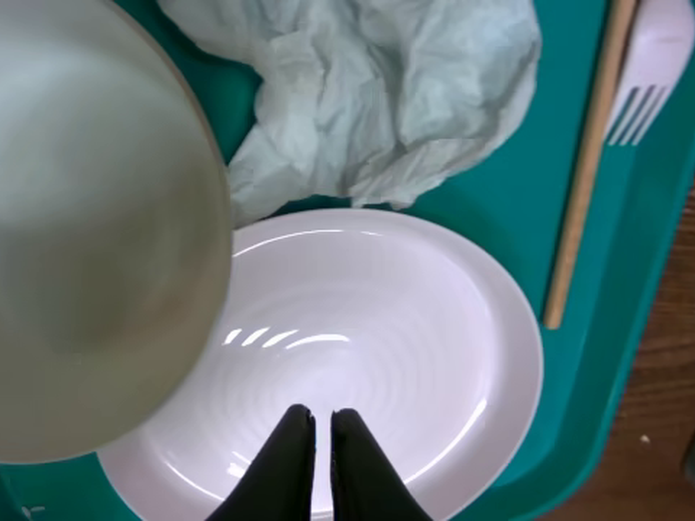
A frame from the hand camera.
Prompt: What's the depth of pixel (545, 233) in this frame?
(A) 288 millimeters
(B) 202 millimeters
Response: B

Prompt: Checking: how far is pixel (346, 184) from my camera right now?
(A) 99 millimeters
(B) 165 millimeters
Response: B

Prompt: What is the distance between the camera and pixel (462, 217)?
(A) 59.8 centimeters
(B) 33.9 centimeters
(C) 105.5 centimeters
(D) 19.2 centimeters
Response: D

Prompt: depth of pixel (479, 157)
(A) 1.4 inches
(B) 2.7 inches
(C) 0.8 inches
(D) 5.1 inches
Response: D

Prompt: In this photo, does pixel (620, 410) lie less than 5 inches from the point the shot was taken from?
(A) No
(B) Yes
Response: A

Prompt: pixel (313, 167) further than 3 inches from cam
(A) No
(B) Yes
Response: B

